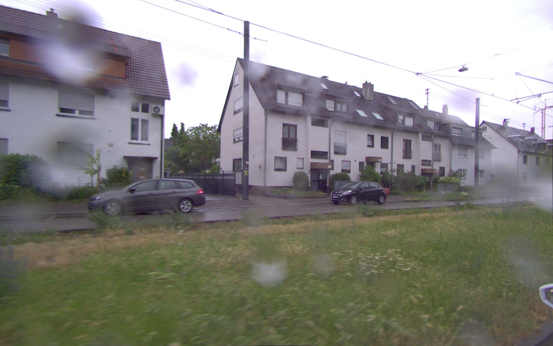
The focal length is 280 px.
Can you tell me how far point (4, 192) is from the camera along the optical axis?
43.5ft

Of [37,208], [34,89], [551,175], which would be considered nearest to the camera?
[37,208]

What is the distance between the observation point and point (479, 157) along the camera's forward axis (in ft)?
133

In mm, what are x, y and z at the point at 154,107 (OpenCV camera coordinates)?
(-8078, -4258, 18501)

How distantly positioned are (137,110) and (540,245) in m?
20.0

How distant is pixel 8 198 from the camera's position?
43.5ft

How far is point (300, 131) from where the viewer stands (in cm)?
2497

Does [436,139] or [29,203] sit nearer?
[29,203]

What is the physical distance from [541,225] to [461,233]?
8.04 ft

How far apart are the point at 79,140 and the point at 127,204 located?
8.71 metres

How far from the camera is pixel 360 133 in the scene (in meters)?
28.7

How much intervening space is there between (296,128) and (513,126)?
54.9 meters

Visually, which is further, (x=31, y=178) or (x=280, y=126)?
(x=280, y=126)

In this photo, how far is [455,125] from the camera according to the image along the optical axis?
3886 cm

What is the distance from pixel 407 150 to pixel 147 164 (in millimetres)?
27327

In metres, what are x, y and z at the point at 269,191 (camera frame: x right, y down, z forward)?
(-0.69, 1.24, 22.16)

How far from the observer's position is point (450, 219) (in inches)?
304

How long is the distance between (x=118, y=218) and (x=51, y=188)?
9834 mm

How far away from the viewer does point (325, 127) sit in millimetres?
25684

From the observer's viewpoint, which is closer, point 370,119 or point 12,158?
point 12,158

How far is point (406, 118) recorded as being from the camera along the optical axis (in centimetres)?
3302

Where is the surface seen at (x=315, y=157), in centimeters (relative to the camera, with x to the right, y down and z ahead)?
(327, -153, 2519)

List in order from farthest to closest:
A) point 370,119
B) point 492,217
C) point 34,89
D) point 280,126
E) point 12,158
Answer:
point 370,119 > point 280,126 > point 34,89 > point 12,158 > point 492,217
